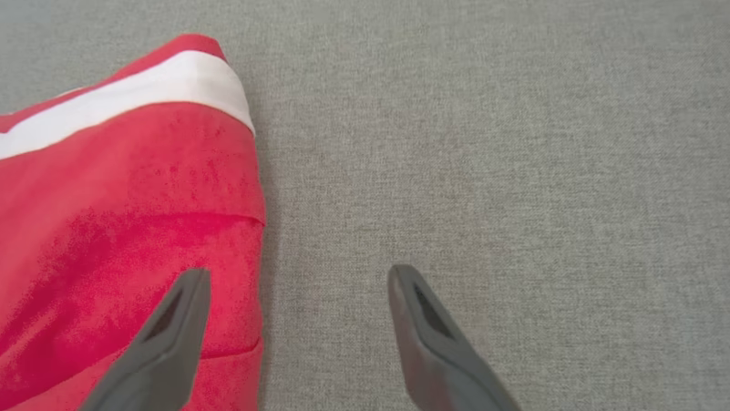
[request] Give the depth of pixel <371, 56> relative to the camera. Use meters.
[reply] It's about 0.230 m away.
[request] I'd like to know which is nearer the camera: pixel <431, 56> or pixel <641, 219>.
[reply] It's pixel <641, 219>.
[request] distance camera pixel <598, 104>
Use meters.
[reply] Around 0.203 m.
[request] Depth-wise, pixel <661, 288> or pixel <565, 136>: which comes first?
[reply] It looks like pixel <661, 288> is nearer.
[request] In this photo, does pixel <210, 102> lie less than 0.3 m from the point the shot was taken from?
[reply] Yes.
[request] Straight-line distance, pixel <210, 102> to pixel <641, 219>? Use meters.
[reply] My estimate is 0.172 m.
